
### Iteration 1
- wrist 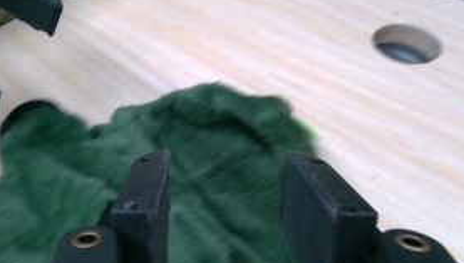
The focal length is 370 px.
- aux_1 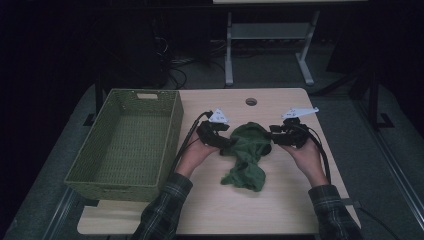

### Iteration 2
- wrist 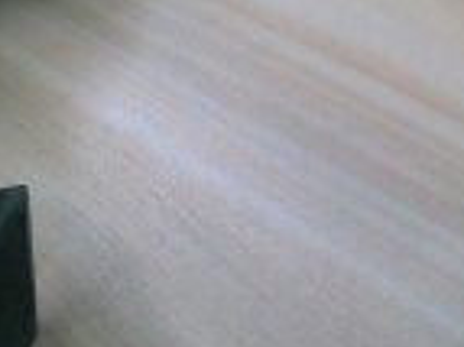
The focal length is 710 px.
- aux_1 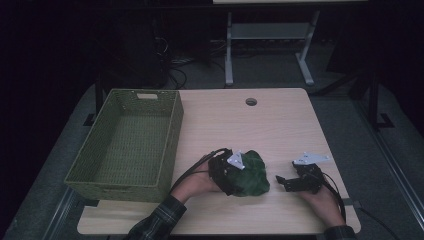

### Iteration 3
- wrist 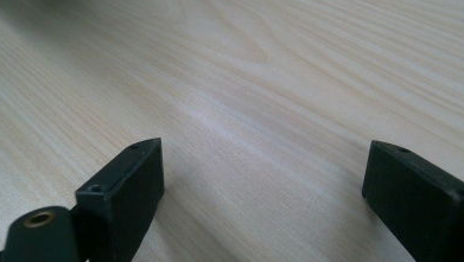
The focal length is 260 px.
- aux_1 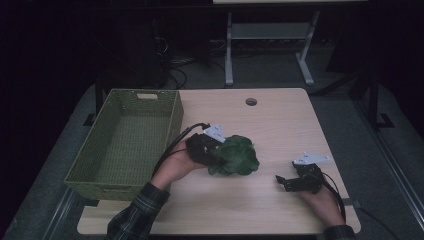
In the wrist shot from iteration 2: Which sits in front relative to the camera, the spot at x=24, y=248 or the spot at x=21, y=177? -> spot at x=24, y=248
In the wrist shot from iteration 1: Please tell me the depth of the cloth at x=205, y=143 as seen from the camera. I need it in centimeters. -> 21.8
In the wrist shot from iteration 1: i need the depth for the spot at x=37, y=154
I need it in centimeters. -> 16.9
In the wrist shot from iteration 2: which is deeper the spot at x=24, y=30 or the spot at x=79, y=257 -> spot at x=24, y=30
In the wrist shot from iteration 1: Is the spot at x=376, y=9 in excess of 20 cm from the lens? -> yes
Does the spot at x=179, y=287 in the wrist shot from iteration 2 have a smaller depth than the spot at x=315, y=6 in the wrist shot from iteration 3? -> yes
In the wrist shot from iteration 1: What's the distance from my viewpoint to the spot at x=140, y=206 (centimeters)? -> 6.9
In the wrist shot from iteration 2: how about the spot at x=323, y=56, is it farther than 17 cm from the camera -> no
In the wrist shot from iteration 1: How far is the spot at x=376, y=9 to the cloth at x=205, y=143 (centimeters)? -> 21.1
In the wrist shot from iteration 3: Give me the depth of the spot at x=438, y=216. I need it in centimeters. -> 5.8
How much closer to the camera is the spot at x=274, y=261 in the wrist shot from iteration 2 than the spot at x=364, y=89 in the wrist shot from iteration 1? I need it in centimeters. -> 16.2
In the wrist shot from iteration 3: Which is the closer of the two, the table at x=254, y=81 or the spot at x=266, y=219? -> spot at x=266, y=219
